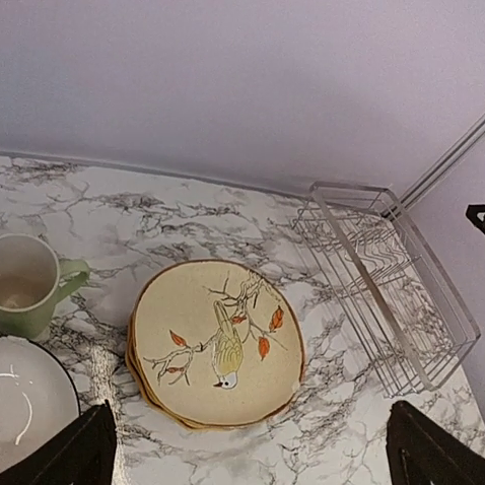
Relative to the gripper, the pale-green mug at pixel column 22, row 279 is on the left.
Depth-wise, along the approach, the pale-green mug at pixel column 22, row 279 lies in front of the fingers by 205 millimeters.
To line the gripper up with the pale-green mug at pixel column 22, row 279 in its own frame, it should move 240 millimeters left and 72 millimeters down.
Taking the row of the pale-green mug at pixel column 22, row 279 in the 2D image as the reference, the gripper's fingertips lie below it.
